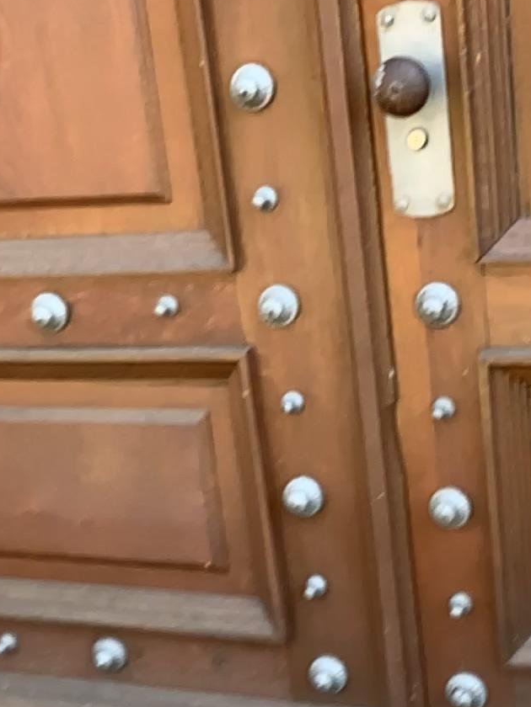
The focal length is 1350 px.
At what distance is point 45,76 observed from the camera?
196 cm

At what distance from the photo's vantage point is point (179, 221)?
195cm

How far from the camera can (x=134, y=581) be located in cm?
216

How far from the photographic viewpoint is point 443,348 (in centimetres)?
182

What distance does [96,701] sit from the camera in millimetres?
2225

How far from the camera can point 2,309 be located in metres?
2.11

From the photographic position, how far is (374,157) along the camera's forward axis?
1.79m

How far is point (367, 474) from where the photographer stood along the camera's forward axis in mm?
1913

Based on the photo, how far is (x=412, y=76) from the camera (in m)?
1.74
